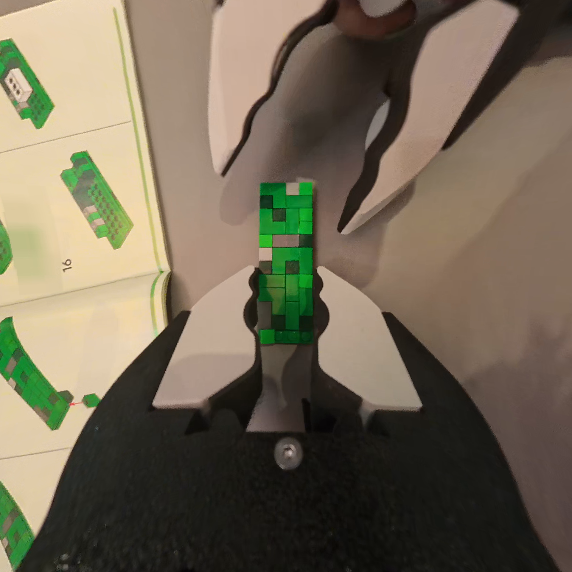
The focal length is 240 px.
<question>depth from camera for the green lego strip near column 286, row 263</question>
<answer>141 millimeters</answer>
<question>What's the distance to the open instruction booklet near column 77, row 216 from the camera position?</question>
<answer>154 millimeters</answer>
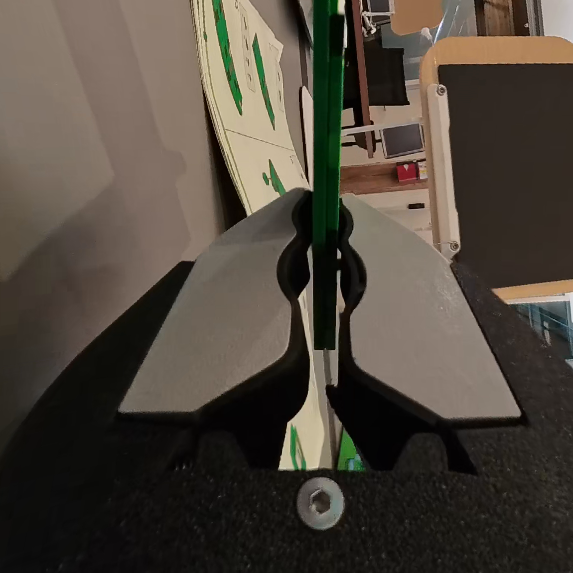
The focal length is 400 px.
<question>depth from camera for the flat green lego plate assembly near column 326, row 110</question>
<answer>83 millimeters</answer>
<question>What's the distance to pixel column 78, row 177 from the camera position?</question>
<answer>110 millimeters</answer>
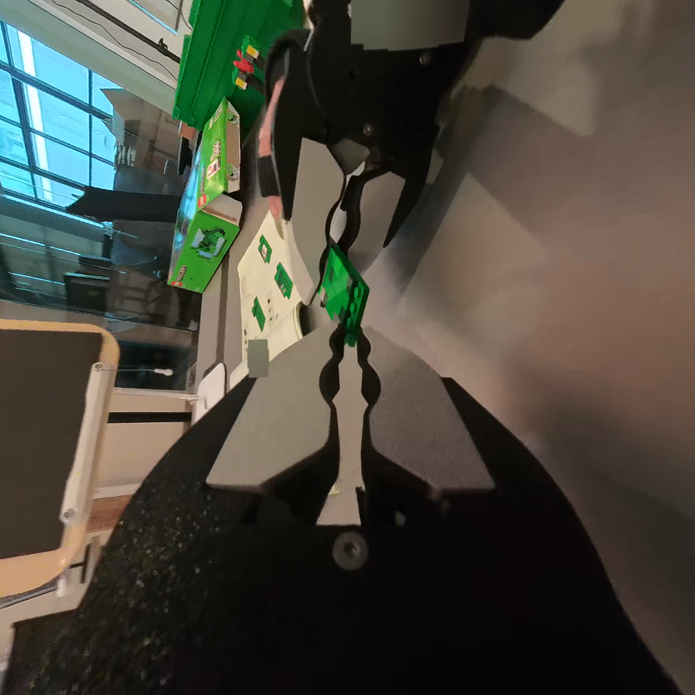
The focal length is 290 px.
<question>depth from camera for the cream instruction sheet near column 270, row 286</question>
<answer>393 millimeters</answer>
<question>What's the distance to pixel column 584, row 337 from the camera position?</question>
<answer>127 millimeters</answer>
